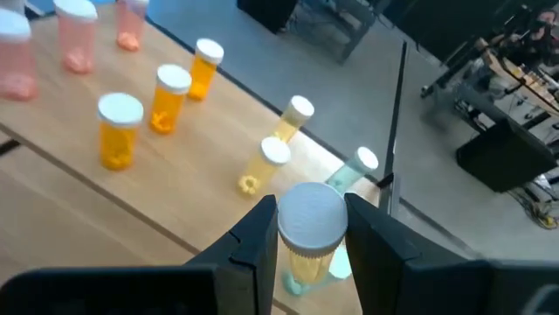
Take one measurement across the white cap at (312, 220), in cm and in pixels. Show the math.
Physical span ≈ 2.5 cm
Opposite edges: (312, 182), (312, 256)
Apparent span = 256 − 182 = 74 px
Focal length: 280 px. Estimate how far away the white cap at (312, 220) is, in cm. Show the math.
Depth = focal length × physical span ÷ apparent span = 280 × 2.5 ÷ 74 = 9.5 cm
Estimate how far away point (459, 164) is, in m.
3.011
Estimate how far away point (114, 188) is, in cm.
21.3
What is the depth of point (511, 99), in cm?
331.1
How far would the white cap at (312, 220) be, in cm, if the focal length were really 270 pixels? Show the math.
Depth = focal length × physical span ÷ apparent span = 270 × 2.5 ÷ 74 = 9.1 cm
